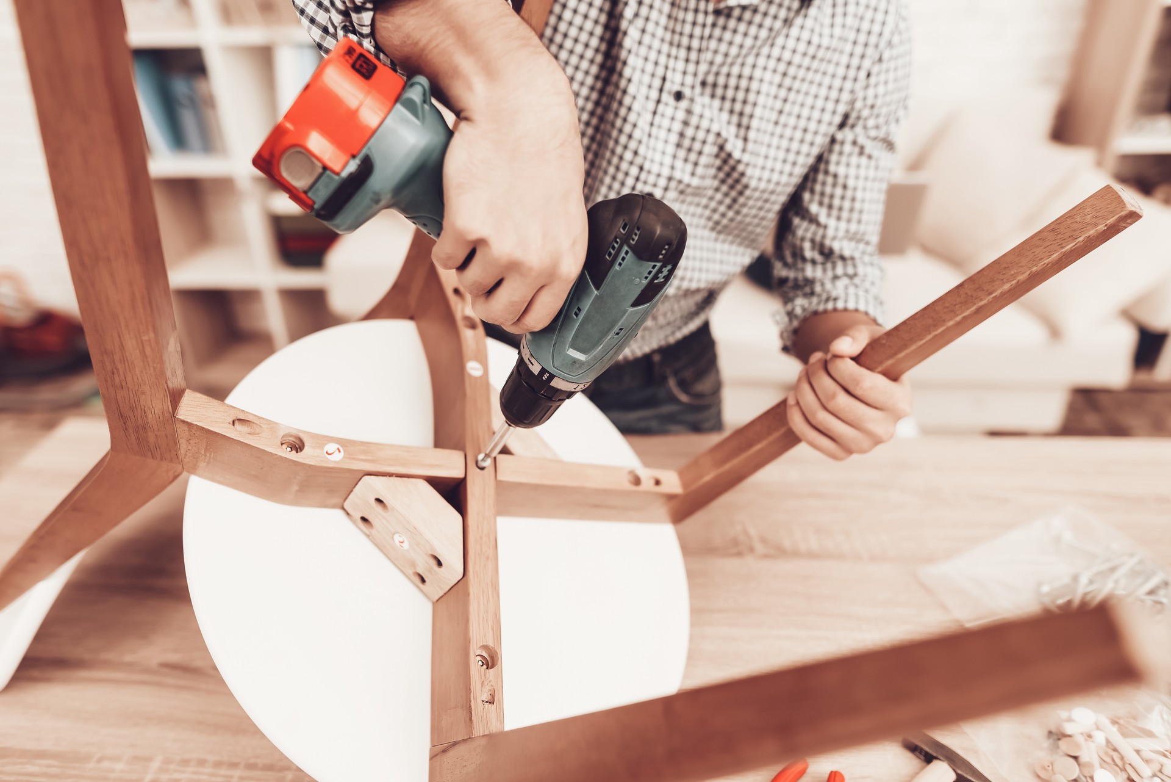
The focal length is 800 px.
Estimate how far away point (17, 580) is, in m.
0.579
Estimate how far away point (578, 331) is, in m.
0.547
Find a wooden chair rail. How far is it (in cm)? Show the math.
Location: (921, 337)
Edges: (671, 505), (1128, 196)
Span in the image = √((1128 - 671)² + (505 - 196)²) = 552 px
Physical span ≈ 38.0 cm
Depth = focal length · physical span / span in the image = 800 · 38.0 / 552 = 55.1 cm
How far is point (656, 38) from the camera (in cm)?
81.3
